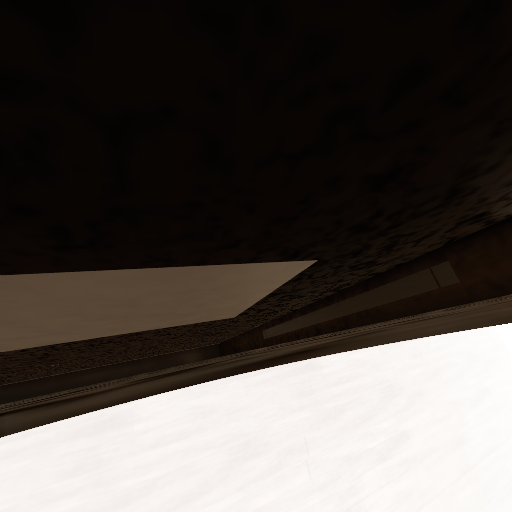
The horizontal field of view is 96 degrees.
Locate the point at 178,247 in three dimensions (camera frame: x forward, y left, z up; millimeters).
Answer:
(251, 86, 9)

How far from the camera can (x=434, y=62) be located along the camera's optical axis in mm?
120

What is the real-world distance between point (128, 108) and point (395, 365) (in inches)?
143.07

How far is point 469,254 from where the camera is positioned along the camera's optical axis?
0.438 metres

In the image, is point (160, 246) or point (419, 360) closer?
point (160, 246)

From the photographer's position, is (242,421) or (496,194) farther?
(242,421)

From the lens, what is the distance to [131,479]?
5.353 ft

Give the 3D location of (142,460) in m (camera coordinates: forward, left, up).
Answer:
(1.693, 0.843, -1.519)

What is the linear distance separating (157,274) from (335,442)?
279.7cm

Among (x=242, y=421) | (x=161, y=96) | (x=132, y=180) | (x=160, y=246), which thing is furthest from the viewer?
(x=242, y=421)

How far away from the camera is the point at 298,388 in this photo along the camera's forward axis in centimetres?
232.9

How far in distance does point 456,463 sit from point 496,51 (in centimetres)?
415.0

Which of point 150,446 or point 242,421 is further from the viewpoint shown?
point 242,421

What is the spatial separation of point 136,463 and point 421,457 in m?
2.897

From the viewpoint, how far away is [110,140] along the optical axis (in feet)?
0.406

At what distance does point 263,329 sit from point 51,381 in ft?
5.563

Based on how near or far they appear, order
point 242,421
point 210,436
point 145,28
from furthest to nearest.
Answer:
1. point 242,421
2. point 210,436
3. point 145,28

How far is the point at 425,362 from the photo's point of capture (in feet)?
10.141

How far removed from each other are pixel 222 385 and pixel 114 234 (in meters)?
2.247

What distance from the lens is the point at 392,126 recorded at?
15.4 cm

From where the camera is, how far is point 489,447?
9.462ft

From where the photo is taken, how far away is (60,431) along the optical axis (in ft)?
5.264

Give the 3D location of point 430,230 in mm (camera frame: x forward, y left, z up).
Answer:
(369, -283, 41)
